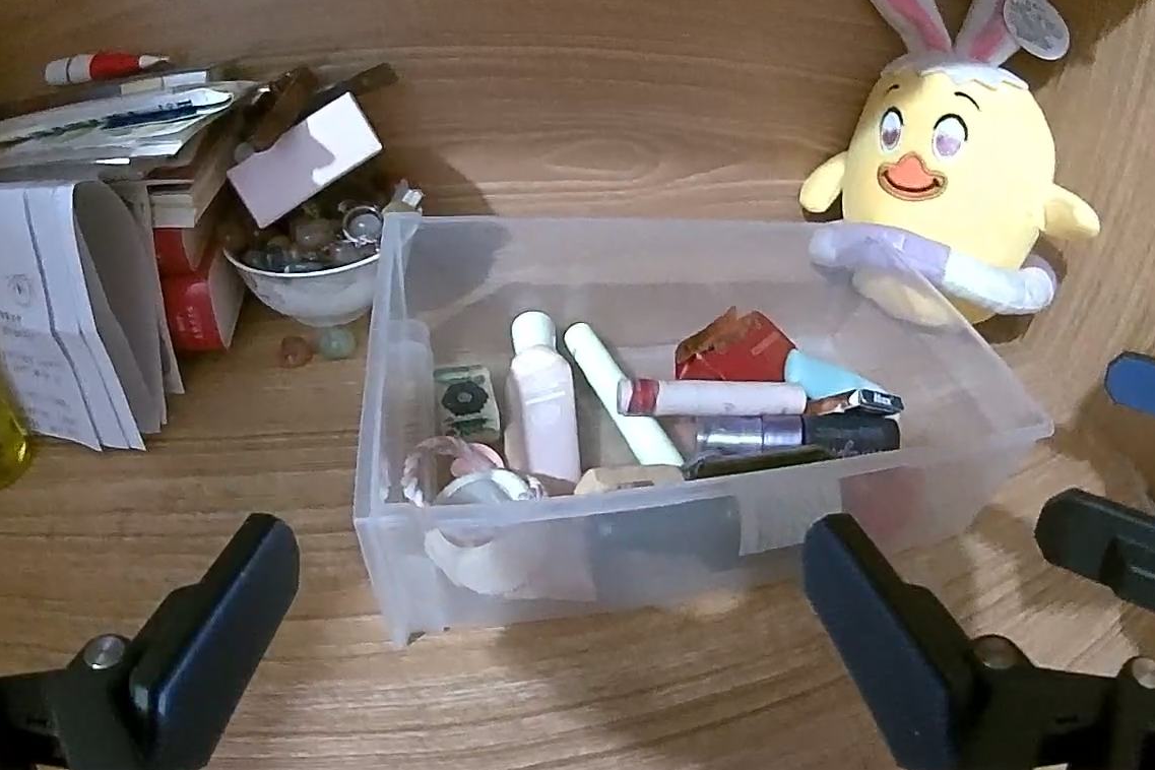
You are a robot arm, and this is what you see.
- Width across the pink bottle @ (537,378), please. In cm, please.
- 2.9 centimeters
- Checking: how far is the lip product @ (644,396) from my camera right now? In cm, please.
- 25.2 centimeters
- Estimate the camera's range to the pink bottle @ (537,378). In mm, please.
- 276 millimeters
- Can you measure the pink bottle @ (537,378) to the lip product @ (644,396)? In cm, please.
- 5.0 centimeters
